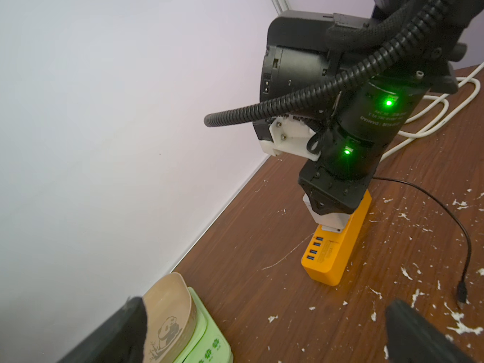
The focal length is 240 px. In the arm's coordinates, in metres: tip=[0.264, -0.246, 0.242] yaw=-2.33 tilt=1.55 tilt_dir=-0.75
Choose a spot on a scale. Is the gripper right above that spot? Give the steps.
Scale: at (204, 339)
Spot straight below the gripper: below the image
Offset right in the image ≈ -0.212 m
Offset up in the image ≈ 0.138 m
Image right, in the arm's axes = (cos(yaw), sin(yaw)) = (cos(-2.33), sin(-2.33)) = (-0.688, -0.725)
Image up, in the arm's axes = (-sin(yaw), cos(yaw)) = (0.725, -0.688)
Move = offset right × image right + offset up × image up = -0.212 × (-0.688, -0.725) + 0.138 × (0.725, -0.688) = (0.246, 0.059) m
Goal = tip + move = (0.264, -0.246) + (0.246, 0.059) = (0.510, -0.187) m
Distance to move = √(0.246² + 0.059²) = 0.253 m
Lined up (within 0.02 m)? 0.253 ≥ 0.02, so no
